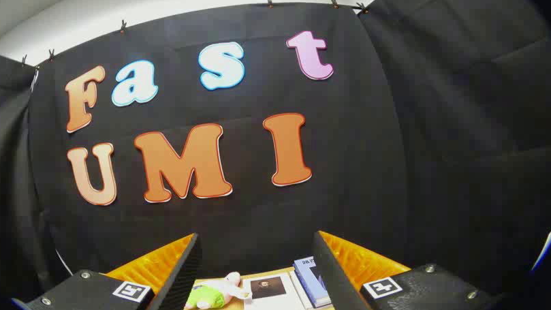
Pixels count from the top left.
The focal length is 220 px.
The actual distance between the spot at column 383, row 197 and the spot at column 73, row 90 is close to 162 cm.
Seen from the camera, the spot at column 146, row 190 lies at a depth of 78 cm.
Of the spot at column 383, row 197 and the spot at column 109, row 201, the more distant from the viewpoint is the spot at column 383, row 197.
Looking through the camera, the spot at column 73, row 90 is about 72 cm away.
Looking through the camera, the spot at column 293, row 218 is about 87 cm away.
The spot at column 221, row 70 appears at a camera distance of 86 cm.
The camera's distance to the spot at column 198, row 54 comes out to 84 cm.
